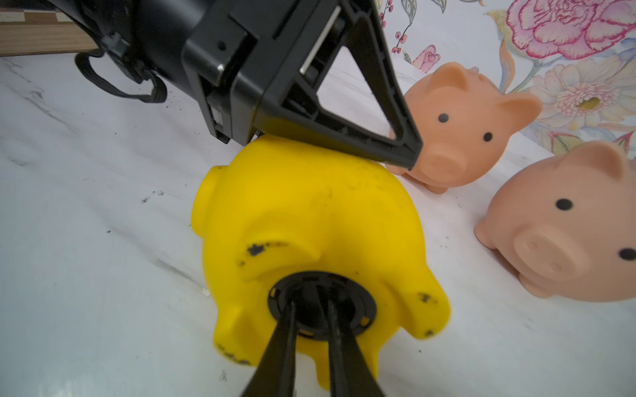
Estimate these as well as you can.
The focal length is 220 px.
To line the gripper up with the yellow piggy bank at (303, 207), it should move 0.3 centimeters left and 4.8 centimeters up.
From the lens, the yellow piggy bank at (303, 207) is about 7.8 centimeters away.
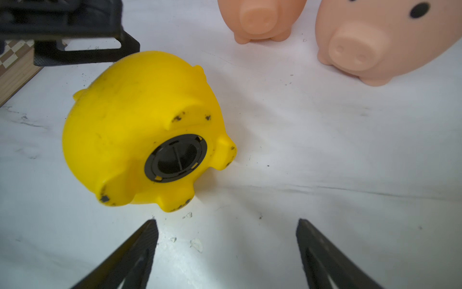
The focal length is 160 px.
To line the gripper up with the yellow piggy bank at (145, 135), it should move 4.5 centimeters left and 5.0 centimeters up.
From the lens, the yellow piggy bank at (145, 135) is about 8.8 centimeters away.
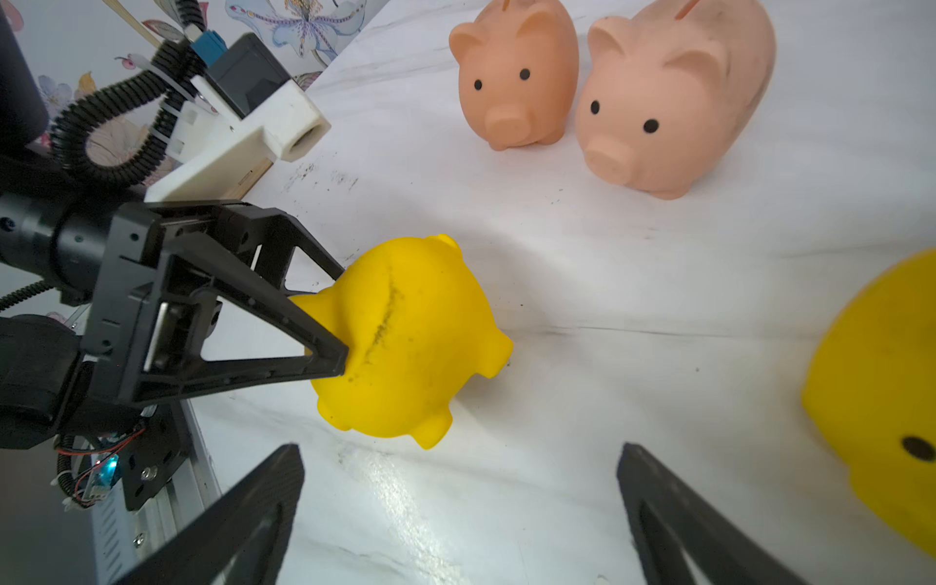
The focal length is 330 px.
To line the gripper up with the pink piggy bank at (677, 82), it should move 11.5 centimeters right and 9.8 centimeters up.
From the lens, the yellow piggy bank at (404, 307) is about 16.2 centimeters away.
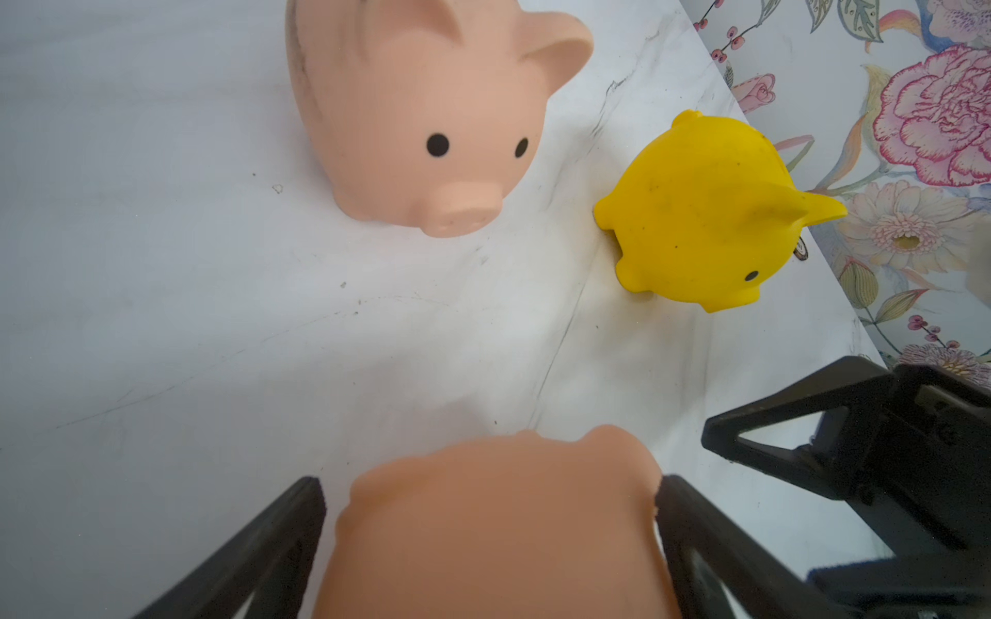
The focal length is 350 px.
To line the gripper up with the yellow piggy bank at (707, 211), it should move 12.1 centimeters right and 4.3 centimeters up.
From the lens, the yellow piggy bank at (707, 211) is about 19.3 centimeters away.
